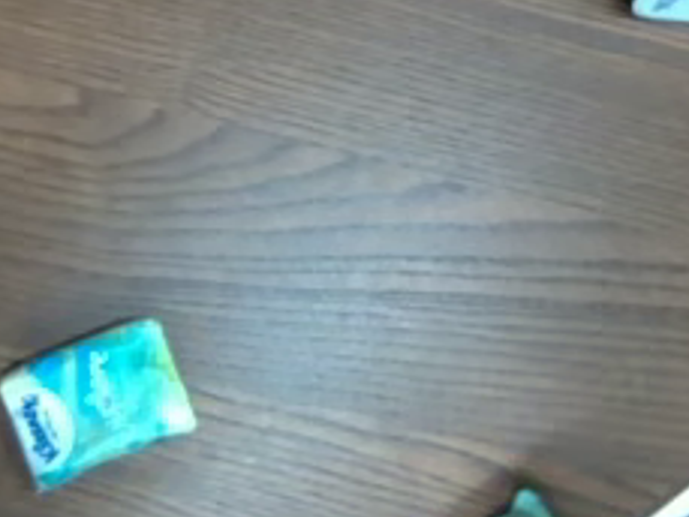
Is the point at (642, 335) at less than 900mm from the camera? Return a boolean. True
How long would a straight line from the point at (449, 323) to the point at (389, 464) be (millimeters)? 72mm
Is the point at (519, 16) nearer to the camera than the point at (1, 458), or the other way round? The point at (1, 458)
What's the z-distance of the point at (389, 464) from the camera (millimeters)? 461mm
